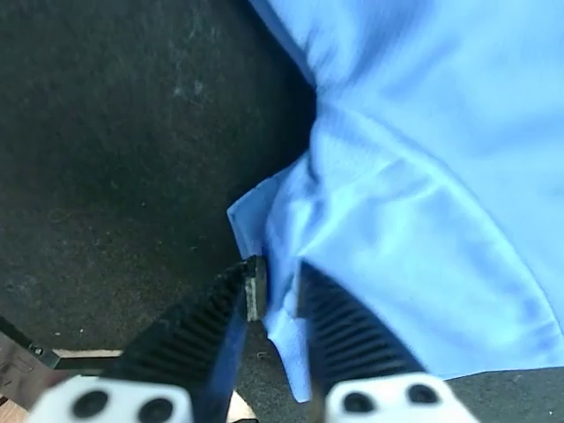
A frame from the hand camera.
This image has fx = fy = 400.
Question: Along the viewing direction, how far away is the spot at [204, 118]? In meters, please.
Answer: 0.125 m

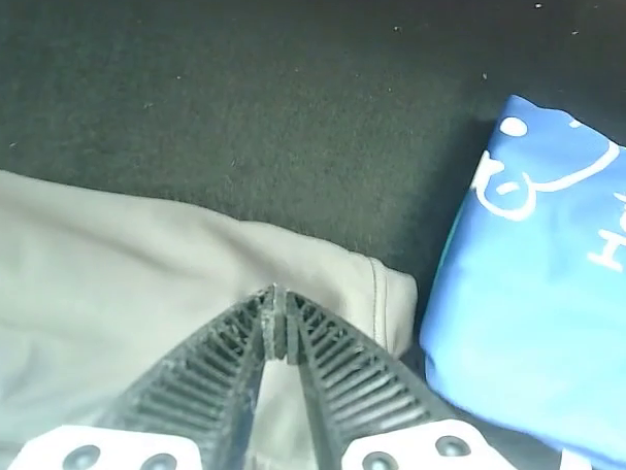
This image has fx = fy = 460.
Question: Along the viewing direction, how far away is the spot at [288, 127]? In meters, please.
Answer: 0.261 m

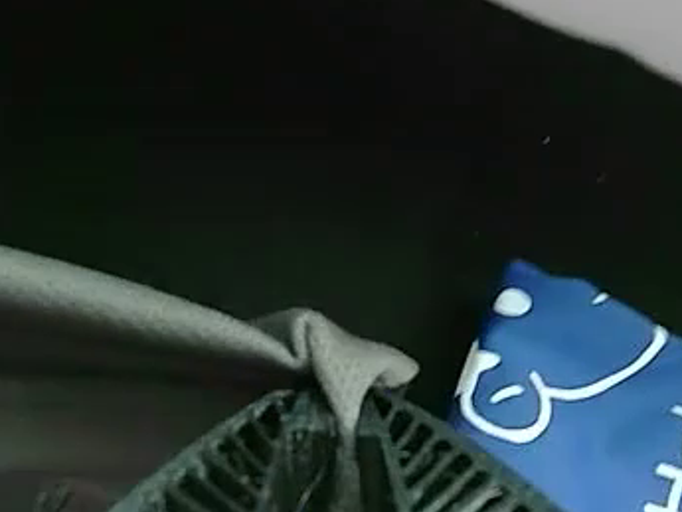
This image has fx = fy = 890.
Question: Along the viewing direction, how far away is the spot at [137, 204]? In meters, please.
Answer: 0.324 m

